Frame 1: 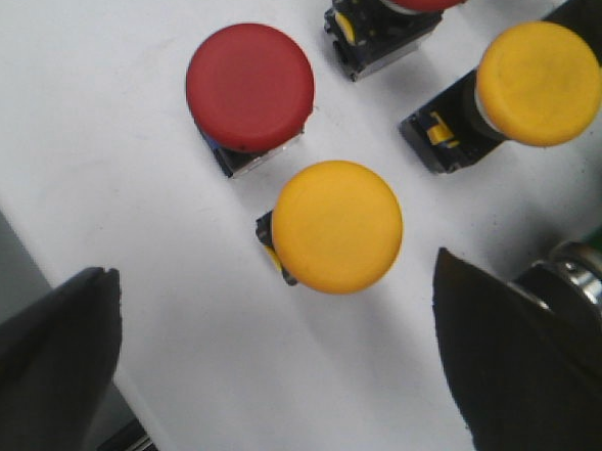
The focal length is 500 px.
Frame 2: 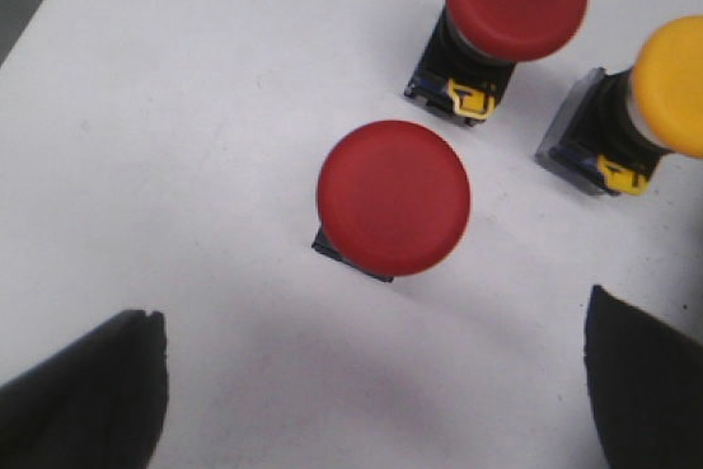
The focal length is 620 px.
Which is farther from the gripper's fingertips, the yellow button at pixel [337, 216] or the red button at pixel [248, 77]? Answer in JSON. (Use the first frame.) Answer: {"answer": "red button"}
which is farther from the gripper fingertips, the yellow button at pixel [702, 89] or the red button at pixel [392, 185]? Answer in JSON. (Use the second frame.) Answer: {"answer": "yellow button"}
